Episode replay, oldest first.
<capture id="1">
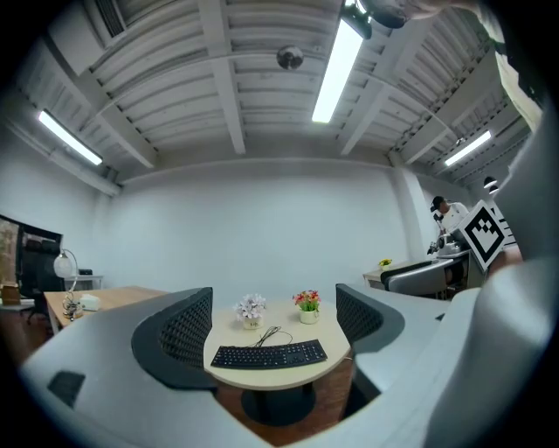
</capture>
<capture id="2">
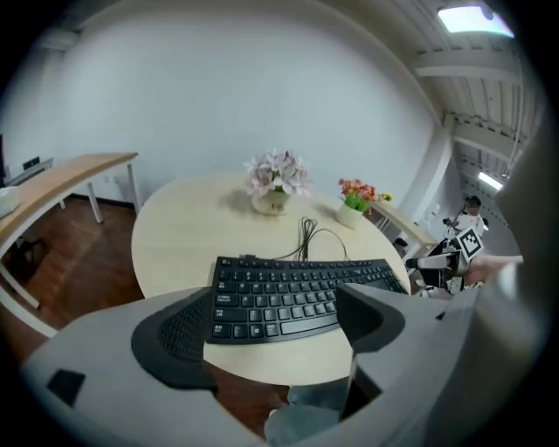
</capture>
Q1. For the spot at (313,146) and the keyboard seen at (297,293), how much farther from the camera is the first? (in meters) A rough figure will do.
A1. 1.0m

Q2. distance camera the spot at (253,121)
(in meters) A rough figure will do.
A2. 1.0m

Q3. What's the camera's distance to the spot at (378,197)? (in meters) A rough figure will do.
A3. 1.7m

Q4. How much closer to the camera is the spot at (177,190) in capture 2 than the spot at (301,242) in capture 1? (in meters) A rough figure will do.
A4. 1.4m

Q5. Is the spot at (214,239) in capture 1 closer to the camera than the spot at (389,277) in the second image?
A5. No

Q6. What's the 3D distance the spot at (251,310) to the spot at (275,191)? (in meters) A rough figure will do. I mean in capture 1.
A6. 1.6m

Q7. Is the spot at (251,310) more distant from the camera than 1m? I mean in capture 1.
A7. No

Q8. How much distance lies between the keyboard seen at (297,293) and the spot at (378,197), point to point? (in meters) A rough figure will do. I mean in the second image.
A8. 2.2m

